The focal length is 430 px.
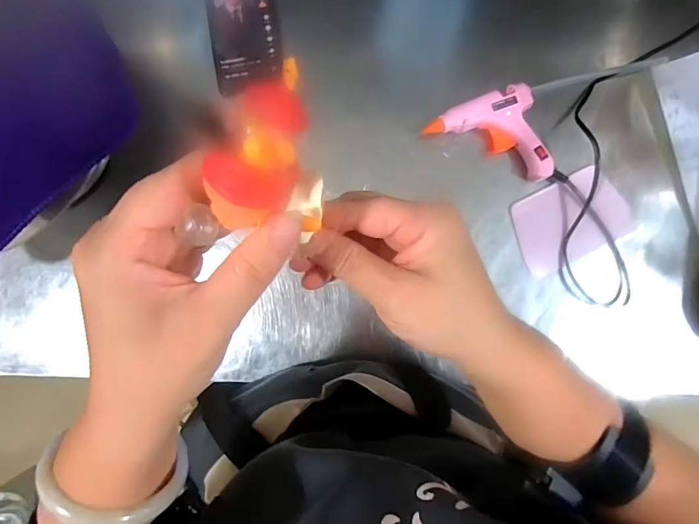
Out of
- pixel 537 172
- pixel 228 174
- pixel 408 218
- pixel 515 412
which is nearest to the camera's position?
pixel 228 174

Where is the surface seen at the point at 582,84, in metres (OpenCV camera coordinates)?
(0.266, -0.205, 0.489)

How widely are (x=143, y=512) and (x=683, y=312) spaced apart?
0.555 meters

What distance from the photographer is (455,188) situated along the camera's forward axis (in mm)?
478

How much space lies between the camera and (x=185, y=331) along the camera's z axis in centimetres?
16.0

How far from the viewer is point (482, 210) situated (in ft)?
1.568

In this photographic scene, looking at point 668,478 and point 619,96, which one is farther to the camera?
point 619,96

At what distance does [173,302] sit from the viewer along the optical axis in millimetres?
162

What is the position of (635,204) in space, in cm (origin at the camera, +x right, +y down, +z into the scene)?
(32.4, -6.7, 49.0)

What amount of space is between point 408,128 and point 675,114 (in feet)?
0.987

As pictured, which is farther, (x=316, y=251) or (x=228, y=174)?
(x=316, y=251)

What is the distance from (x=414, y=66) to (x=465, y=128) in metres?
0.163

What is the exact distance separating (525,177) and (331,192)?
0.705 ft

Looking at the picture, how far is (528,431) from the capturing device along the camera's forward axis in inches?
9.21

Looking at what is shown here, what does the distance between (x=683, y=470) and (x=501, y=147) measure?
1.076 feet

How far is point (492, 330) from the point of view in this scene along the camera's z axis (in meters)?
0.208

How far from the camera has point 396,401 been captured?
0.352 metres

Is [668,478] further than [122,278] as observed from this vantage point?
Yes

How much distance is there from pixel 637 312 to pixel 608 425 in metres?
0.324

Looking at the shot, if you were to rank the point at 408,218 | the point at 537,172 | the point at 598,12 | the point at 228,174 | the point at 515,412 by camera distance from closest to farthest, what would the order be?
the point at 228,174 < the point at 408,218 < the point at 515,412 < the point at 537,172 < the point at 598,12

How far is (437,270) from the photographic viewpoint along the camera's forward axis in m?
0.196

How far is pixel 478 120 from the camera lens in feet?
1.491

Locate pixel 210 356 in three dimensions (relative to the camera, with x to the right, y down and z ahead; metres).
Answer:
(-0.055, 0.037, 0.168)
